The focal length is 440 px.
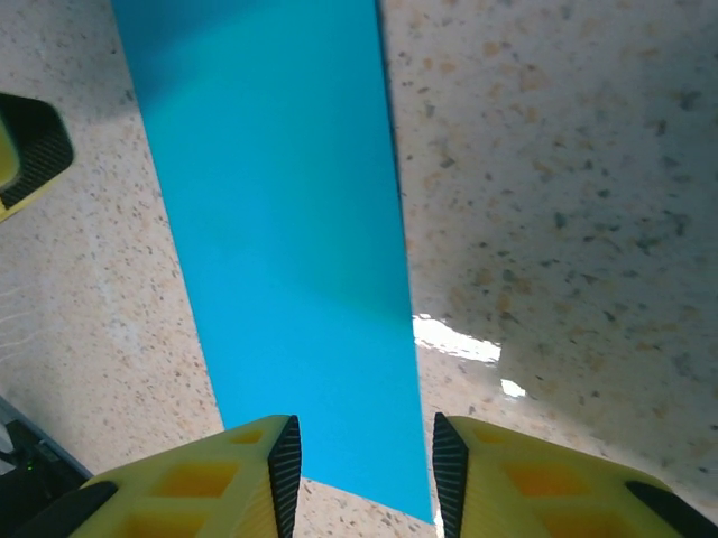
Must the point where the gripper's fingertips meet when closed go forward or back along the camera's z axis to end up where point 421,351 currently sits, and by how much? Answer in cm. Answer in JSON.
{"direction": "forward", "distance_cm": 2.2}

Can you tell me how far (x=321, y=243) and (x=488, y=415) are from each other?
0.063 metres

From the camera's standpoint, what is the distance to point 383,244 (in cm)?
11.1

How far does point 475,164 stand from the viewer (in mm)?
92

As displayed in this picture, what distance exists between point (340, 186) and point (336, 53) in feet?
0.103

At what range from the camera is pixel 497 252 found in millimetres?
94

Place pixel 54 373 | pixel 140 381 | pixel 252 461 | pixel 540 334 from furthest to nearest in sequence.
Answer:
pixel 54 373 > pixel 140 381 > pixel 540 334 > pixel 252 461

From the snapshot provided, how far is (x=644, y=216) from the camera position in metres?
0.077

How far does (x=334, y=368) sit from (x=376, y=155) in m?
0.066

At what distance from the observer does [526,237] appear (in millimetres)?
90

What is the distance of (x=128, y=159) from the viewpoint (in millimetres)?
173

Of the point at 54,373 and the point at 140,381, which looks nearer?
the point at 140,381

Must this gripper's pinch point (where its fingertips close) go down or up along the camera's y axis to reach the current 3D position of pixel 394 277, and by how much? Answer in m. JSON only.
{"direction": "up", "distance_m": 0.034}

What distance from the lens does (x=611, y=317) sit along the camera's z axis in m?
0.085

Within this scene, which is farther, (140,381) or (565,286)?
(140,381)

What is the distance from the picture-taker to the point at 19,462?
1.437 ft

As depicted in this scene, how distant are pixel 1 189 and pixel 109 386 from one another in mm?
190

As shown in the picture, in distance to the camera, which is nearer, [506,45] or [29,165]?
[506,45]

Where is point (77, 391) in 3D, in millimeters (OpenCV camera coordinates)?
(-197, 82, 303)

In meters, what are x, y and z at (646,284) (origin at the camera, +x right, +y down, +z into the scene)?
(0.052, 0.002, 0.079)

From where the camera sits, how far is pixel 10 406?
45.7 centimetres

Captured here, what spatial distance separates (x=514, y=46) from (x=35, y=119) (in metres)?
0.110

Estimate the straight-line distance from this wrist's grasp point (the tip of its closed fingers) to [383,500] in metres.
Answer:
0.062

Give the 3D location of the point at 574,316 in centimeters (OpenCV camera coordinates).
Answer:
(4.4, 0.9, 8.9)

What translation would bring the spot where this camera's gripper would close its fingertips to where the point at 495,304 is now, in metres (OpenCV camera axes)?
(0.029, -0.028, 0.005)

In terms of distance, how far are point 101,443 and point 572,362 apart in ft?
1.073

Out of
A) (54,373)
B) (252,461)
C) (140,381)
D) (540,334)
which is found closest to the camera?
(252,461)
